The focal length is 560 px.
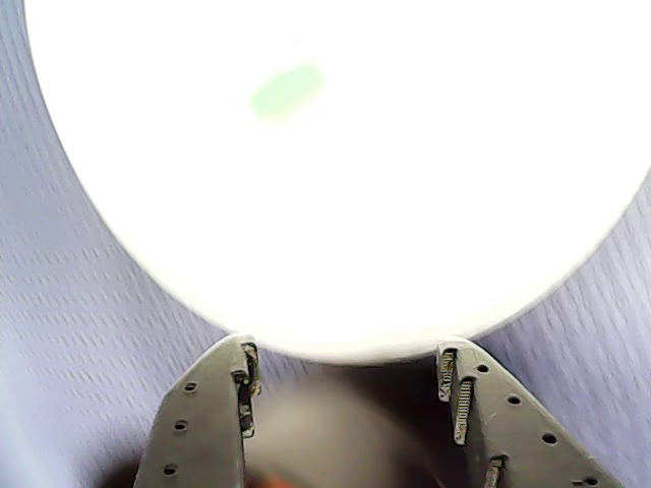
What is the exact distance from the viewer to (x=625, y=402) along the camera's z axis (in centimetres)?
16.6

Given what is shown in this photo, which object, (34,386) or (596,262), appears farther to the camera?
(34,386)

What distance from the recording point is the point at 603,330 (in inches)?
6.47

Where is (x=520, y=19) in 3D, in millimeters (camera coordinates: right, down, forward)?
(47, -67, 151)

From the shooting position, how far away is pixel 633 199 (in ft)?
0.487

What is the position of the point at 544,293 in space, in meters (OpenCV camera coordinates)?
(0.058, 0.017, 0.173)

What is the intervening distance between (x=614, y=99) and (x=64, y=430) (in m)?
0.354

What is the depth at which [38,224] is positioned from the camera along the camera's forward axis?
24.9 cm

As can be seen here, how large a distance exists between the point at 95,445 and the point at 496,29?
0.318 meters

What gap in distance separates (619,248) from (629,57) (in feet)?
0.192

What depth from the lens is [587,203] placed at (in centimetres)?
15.9

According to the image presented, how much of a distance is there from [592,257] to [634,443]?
0.241 feet

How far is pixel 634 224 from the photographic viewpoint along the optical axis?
15.0cm

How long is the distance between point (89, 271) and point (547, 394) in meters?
0.216

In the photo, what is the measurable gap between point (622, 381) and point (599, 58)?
0.105m

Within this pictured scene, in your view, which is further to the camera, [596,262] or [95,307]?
[95,307]

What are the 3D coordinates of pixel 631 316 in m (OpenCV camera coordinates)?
(0.084, 0.024, 0.158)

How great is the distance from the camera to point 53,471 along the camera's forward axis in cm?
30.8

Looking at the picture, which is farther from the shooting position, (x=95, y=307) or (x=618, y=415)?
(x=95, y=307)

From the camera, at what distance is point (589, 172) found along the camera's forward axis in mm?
156

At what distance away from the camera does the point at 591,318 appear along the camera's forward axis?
16.5cm
